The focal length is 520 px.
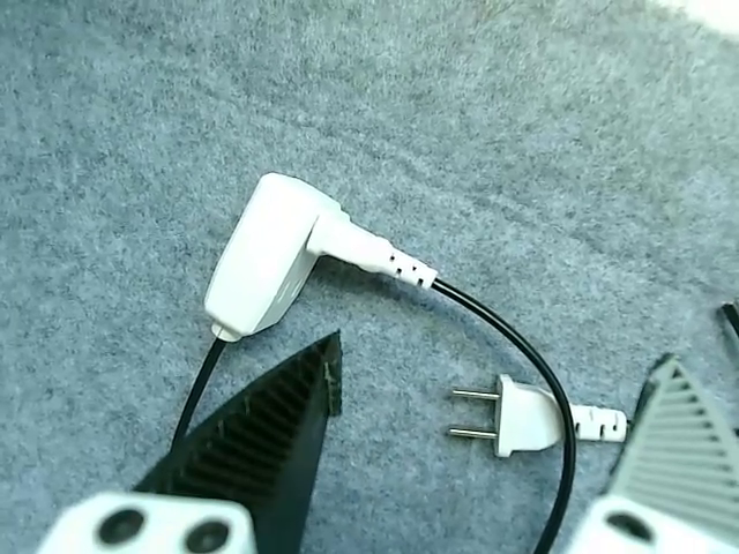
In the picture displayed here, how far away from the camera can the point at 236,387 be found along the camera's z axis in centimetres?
19.1

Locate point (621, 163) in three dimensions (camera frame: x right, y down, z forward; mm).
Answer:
(78, -35, 162)

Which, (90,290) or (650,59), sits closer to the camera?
(650,59)

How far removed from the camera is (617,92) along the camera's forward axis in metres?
0.161

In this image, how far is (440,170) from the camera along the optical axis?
0.563 feet

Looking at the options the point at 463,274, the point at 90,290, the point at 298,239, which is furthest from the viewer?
the point at 90,290

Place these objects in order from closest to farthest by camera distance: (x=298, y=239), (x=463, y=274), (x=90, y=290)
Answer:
1. (x=298, y=239)
2. (x=463, y=274)
3. (x=90, y=290)

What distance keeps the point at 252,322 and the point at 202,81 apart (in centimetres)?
8.9

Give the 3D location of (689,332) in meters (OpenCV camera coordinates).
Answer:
(0.098, 0.017, 0.161)

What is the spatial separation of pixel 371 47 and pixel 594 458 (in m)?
0.152

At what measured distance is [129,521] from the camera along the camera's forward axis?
7.2cm

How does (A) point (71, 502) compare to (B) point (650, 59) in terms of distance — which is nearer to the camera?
(B) point (650, 59)

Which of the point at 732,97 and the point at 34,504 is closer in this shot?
the point at 732,97

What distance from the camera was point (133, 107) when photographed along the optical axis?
0.189 meters

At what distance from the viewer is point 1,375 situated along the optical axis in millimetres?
208

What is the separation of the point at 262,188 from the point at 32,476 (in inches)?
6.22

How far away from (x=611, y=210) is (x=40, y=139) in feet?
0.670

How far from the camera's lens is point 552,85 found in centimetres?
16.4

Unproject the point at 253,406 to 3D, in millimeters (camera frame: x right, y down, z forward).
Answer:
(-23, 25, 101)

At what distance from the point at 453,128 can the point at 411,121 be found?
1.4 cm

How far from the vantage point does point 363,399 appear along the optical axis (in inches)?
7.14

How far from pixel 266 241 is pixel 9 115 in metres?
0.127

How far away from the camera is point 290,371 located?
0.114m
